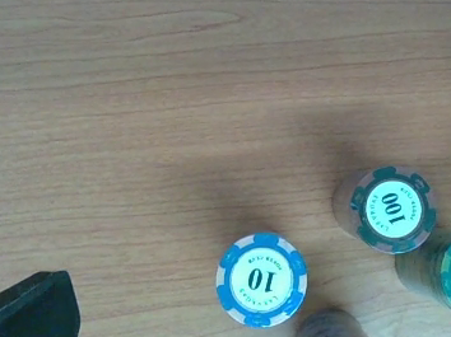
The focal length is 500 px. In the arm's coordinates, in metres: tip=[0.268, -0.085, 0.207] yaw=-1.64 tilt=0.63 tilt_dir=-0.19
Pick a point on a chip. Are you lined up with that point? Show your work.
Chip: pixel (261, 279)
Where the gripper would land if lowered vertically: (280, 254)
Gap right in the picture ≈ -0.008 m
Gap up in the picture ≈ -0.011 m
Picture right, in the arm's axes = (cos(yaw), sin(yaw)) = (cos(-1.64), sin(-1.64)) = (-0.069, -0.998)
Picture up, in the arm's axes = (-sin(yaw), cos(yaw)) = (0.998, -0.069)
Move = gap right * picture right + gap up * picture up = -0.008 * (-0.069, -0.998) + (-0.011) * (0.998, -0.069) = (-0.010, 0.009) m
New position = tip + move = (0.268, -0.085) + (-0.010, 0.009) = (0.258, -0.076) m
Length of the move = sqrt((-0.010)^2 + 0.009^2) = 0.013 m
Lined up (within 0.02 m)? 0.013 < 0.02, so yes
